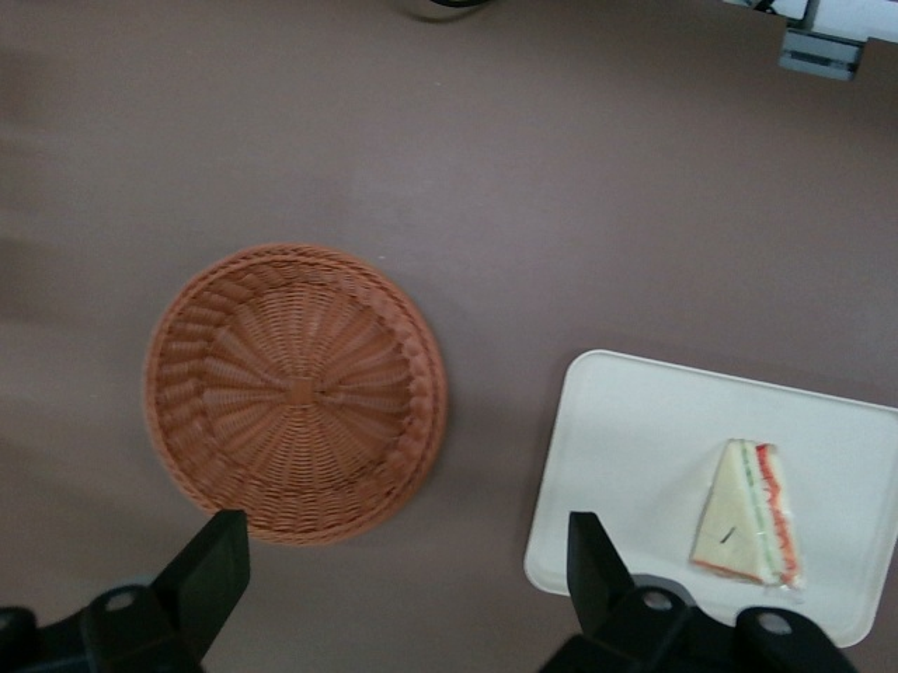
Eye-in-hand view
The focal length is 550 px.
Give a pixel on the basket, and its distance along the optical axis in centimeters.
(296, 393), 55.7 cm
